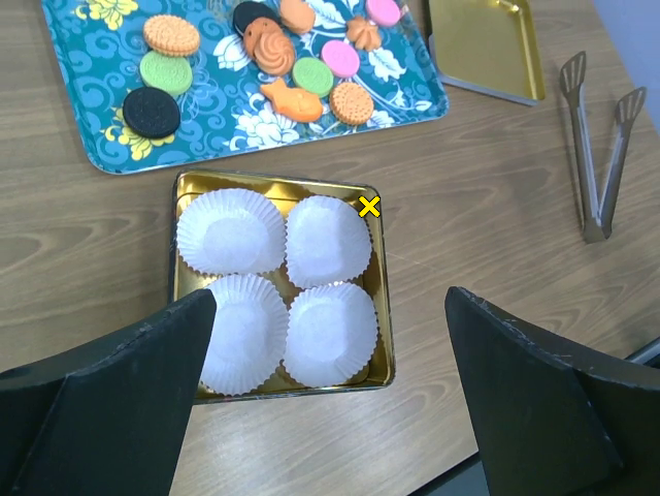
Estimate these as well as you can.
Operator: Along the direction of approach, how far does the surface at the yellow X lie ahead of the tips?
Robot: ~7.1 in
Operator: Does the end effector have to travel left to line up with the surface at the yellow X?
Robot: No
